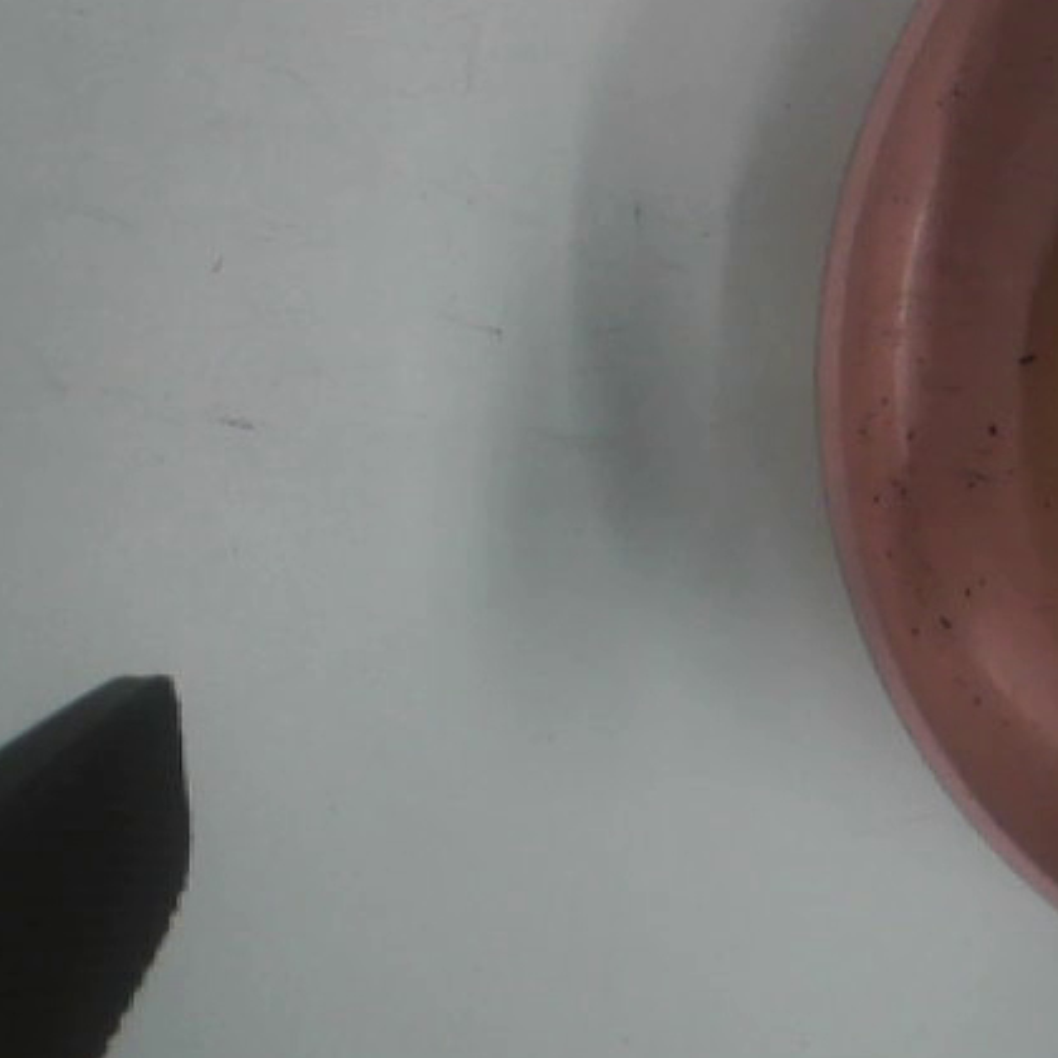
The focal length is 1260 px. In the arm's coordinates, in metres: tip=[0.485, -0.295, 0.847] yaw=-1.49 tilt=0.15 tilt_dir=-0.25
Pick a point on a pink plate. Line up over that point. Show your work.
Pink plate: pixel (1054, 31)
Spot straight below the gripper: (629, 490)
Error right in the image ~ 0.064 m
Error up in the image ~ 0.075 m
Image right, in the arm's axes = (cos(yaw), sin(yaw)) = (cos(-1.49), sin(-1.49)) = (0.081, -0.997)
Image up, in the arm's axes = (-sin(yaw), cos(yaw)) = (0.997, 0.081)
Move = error right * image right + error up * image up = 0.064 * (0.081, -0.997) + 0.075 * (0.997, 0.081) = (0.080, -0.058) m
New position = tip + move = (0.485, -0.295) + (0.080, -0.058) = (0.565, -0.353) m
Length of the move = sqrt(0.080**2 + (-0.058)**2) = 0.099 m
Lined up to begin with (within 0.02 m)? 0.099 >= 0.02, so no
